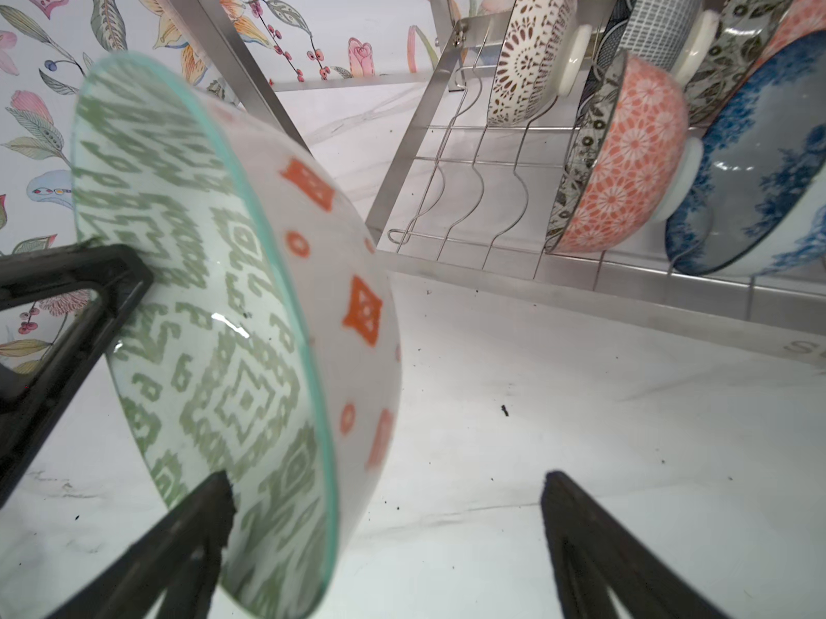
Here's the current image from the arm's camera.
Question: side-to-side offset of the blue floral bowl located at (770, 160) from fingertips
Answer: Right 24.3 cm.

Question: Shift needed to aim at the coral bowl located at (625, 160), excluding any forward motion?
Answer: Right 12.6 cm, up 6.5 cm.

Question: Along the viewing direction, how far away is the blue floral bowl located at (770, 160)?
Answer: 21.4 cm.

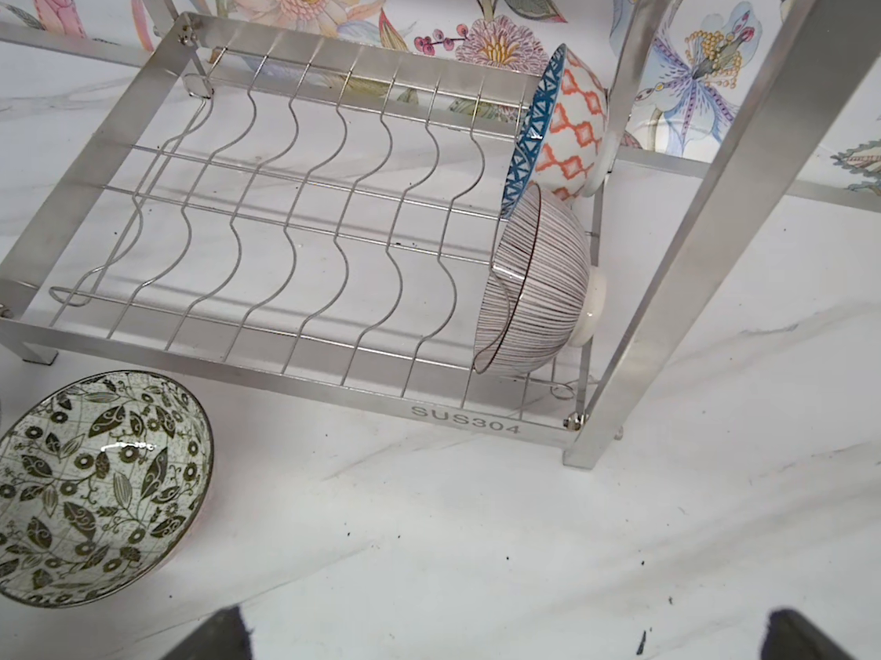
Question: side-to-side offset of the rack located at (465, 413) from fingertips
Answer: Left 1.8 cm.

Question: Along the viewing direction, how far away is the rack located at (465, 413)?
Answer: 31.3 cm.

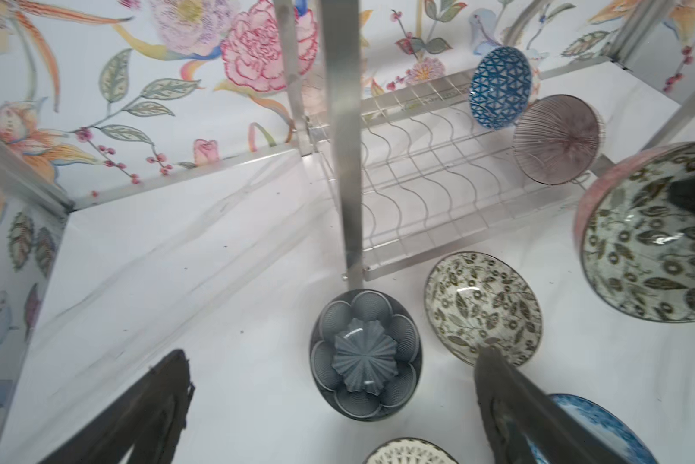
Question: side-to-side offset of the dark grey-blue bowl located at (363, 355) from fingertips
Answer: Right 3.8 cm.

Question: Along the viewing direction, how far away is the dark grey-blue bowl located at (363, 355)?
Answer: 33.3 cm.

